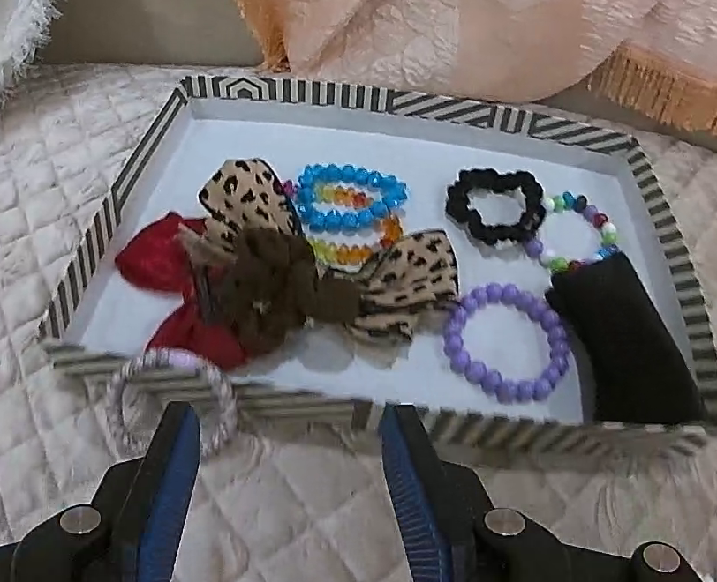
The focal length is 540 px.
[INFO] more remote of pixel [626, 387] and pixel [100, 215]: Pixel [100, 215]
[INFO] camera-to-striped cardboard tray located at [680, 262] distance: 28.3 centimeters
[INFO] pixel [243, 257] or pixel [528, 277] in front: Pixel [243, 257]
